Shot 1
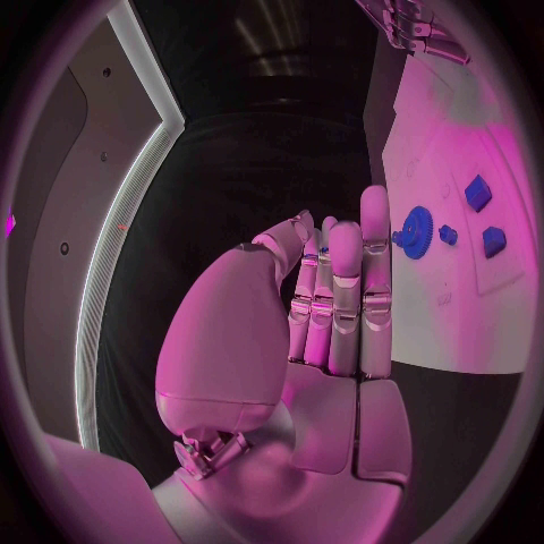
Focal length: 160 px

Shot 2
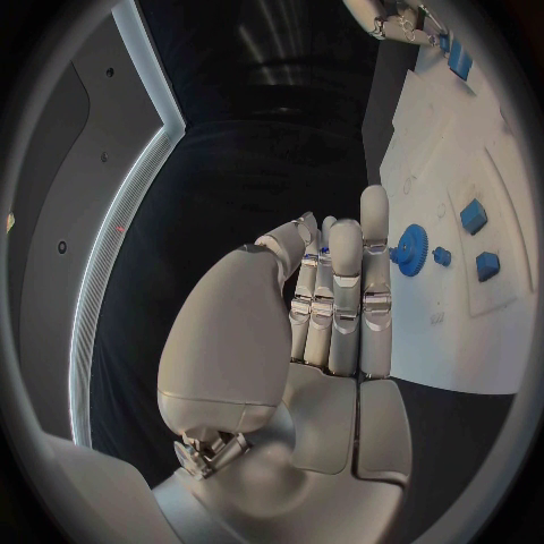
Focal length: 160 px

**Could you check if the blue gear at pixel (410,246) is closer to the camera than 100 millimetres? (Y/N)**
N.

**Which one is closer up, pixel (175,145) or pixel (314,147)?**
Pixel (314,147).

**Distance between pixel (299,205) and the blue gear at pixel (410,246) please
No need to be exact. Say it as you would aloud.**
Five hundred seventy-two millimetres.

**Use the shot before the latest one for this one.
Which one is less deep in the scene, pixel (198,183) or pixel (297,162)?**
Pixel (297,162).

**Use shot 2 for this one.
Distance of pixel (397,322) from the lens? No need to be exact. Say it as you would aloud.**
One hundred eighty-nine millimetres.

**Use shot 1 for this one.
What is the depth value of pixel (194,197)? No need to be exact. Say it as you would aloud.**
Eight hundred ten millimetres.

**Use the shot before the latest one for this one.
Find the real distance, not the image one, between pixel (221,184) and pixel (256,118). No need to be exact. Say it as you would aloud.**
Five hundred millimetres.

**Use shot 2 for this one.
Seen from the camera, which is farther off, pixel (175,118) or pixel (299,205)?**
Pixel (175,118).

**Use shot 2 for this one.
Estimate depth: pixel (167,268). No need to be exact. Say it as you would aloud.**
Seven hundred forty millimetres.

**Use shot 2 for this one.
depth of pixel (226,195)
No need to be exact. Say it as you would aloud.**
Seven hundred seventy-four millimetres.

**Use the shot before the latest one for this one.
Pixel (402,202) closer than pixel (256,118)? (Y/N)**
Y.

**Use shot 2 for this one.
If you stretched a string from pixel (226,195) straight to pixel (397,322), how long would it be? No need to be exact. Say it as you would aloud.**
Eight hundred forty millimetres.

